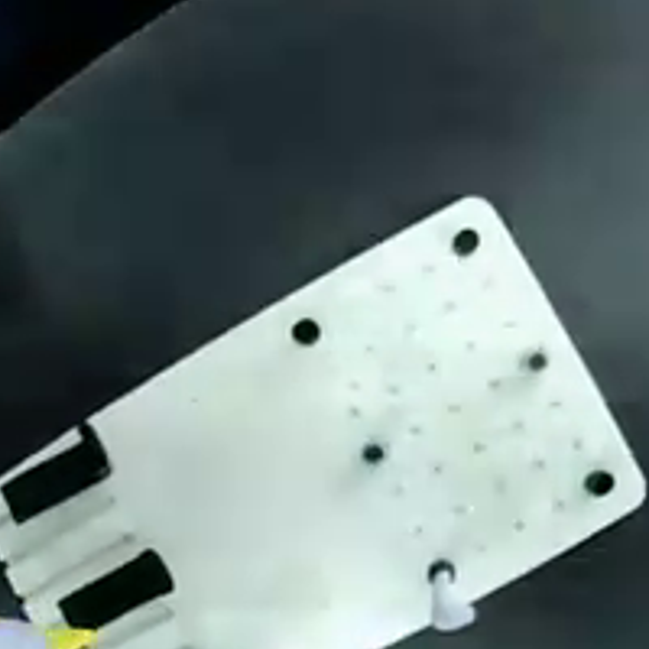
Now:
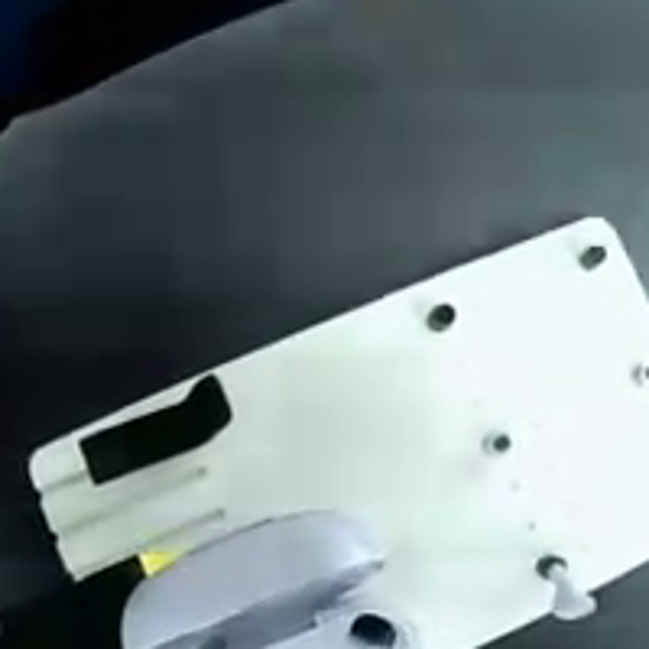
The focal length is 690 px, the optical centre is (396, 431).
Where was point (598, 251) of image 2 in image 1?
[471, 235]
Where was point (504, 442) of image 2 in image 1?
[377, 452]
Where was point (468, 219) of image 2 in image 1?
[338, 222]
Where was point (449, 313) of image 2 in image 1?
[312, 326]
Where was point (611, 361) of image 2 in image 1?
[495, 353]
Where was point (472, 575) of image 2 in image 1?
[362, 586]
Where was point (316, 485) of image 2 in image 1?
[209, 505]
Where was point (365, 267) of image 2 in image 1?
[239, 288]
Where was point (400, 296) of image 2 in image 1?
[270, 315]
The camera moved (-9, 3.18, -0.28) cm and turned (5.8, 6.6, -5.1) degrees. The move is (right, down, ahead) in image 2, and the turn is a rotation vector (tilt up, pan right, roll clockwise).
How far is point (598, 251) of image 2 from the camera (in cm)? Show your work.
Match in image 1: (471, 235)
Lens distortion: too large to triangulate
Depth by eye ≈ 30.5 cm
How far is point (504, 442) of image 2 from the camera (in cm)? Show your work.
Match in image 1: (377, 452)
Lens distortion: small
Corrected for the turn = (377, 452) rotated by (-5.8, -6.6, 5.1) degrees = (291, 518)
Shift in x = 291 - 504 = -213 px
Pixels from centre = 291 - 396 = -105 px
Depth = (focal length · move right - pixels from centre · move ahead) / shift = (690 · (-9) - (-105) · (-0.28)) / (-213) = (-6210 - 29.4) / (-213) = -6239.4 / (-213) = 29.3 cm
